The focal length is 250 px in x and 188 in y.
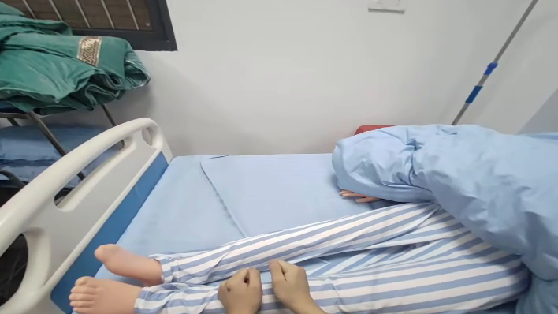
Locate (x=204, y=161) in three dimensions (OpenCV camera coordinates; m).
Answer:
(-0.318, 0.030, 1.066)

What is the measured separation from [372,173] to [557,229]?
40.5 cm

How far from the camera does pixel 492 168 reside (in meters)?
0.49

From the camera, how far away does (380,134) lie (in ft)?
2.57

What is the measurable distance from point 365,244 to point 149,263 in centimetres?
48.7

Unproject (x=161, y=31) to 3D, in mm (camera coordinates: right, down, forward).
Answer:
(-527, -722, 1273)

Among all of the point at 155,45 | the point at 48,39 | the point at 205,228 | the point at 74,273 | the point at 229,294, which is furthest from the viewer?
the point at 155,45

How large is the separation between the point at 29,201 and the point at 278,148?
131.4cm

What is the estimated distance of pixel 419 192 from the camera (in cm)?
66.6

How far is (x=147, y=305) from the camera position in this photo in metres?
0.38

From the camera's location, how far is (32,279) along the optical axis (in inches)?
15.50

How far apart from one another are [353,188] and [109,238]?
0.73 metres

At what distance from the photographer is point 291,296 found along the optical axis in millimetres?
348

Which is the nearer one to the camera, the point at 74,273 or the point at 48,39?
the point at 74,273

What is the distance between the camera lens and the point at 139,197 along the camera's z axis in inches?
30.58

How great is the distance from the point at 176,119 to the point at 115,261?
1.28 m

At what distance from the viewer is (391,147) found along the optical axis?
2.376ft

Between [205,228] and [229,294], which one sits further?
[205,228]

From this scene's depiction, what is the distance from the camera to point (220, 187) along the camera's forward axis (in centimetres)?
87.4

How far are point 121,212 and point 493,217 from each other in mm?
879

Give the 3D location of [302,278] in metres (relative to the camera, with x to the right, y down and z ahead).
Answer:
(0.040, 0.276, 0.380)

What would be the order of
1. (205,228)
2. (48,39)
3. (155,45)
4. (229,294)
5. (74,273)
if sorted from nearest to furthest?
(229,294) → (74,273) → (205,228) → (48,39) → (155,45)
